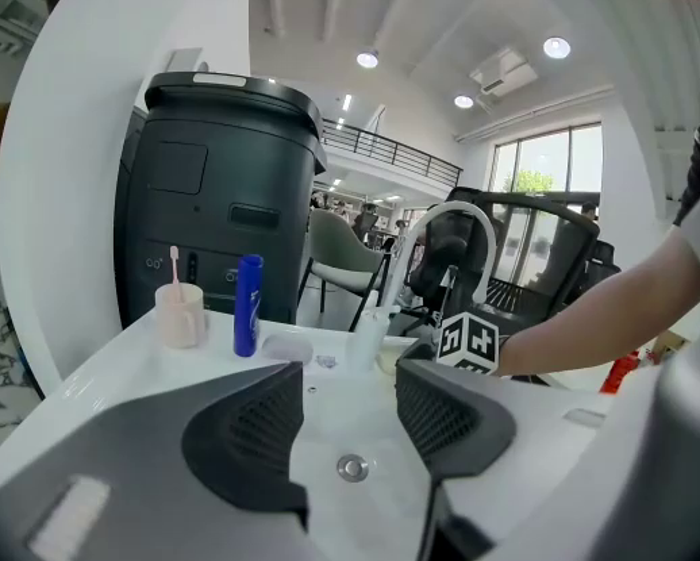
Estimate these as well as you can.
Give me the range from the camera to the pale pink cup at (180, 314). I need it in feet. Reply in plain English. -> I'd estimate 1.0 feet.
Which of these is closer to the viewer: the blue plastic bottle at (245, 308) or the point at (485, 198)? Reply in plain English. -> The blue plastic bottle at (245, 308) is the nearer one.
I need to know: is the point at (422, 252) nearer the camera than the point at (350, 192) is? (yes/no) -> yes
Estimate the camera's range to the point at (333, 319). I need it in feet. Reply in plain English. -> Around 5.3 feet.
